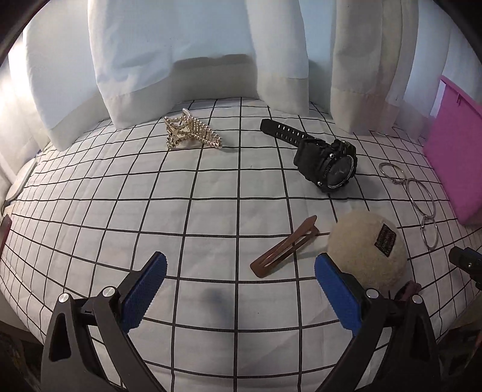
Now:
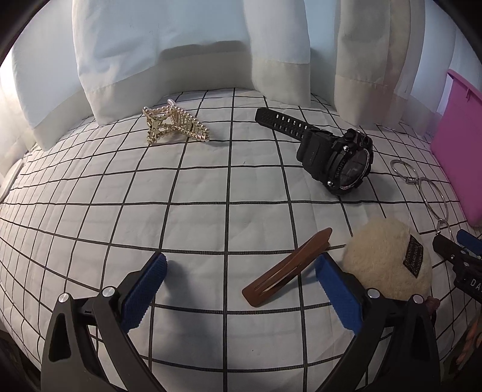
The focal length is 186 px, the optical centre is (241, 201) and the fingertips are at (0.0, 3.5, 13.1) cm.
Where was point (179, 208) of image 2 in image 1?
[199, 202]
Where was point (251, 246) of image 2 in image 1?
[257, 231]
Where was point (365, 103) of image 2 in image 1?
[357, 112]
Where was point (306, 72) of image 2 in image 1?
[305, 85]
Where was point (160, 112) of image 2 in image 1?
[178, 121]
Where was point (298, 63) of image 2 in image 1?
[298, 77]
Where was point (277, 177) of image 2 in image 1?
[278, 178]
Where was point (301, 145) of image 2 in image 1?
[297, 152]
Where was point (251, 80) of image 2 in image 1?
[257, 90]
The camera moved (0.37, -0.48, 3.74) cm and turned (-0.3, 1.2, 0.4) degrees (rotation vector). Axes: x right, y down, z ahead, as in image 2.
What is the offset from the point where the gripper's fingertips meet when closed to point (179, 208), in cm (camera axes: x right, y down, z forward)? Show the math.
In image 1: (199, 202)
Lens distortion: too large to triangulate
Depth by eye ≈ 13.7 cm
Right of the camera ≈ -4.8 cm
Down from the camera ≈ 0.6 cm
From the fingertips = (right, down, depth) − fingertips = (-4.8, 0.6, 13.7) − (0.0, 3.5, 13.1) = (-4.8, -2.9, 0.6) cm
Is that point where the fingertips would close? no
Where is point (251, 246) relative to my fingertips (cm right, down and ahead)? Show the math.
In image 1: (257, 231)
Lens distortion: small
Without the rotation = (257, 231) rotated by (0.3, -1.2, -0.4) degrees = (253, 230)
Disparity in y = 230 − 246 = -16 px
Pixels from centre = 230 − 201 = 29 px
Depth = (focal length × move down − pixels from centre × move ahead) ÷ disparity = (186 × (-0.48) − 29 × 3.74) ÷ (-16) = (-89.28 − 108.46) ÷ (-16) = -197.74 ÷ (-16) = 12.4 cm
Right of the camera = (x − centre x) × depth ÷ focal length = (251 − 241) × 12.4 ÷ 186 = 0.7 cm
Down from the camera = (y − centre y) × depth ÷ focal length = (246 − 201) × 12.4 ÷ 186 = 3.0 cm
From the fingertips = (right, down, depth) − fingertips = (0.7, 3.0, 12.4) − (0.0, 3.5, 13.1) = (0.7, -0.5, -0.7) cm
Is that point where the fingertips would close? yes
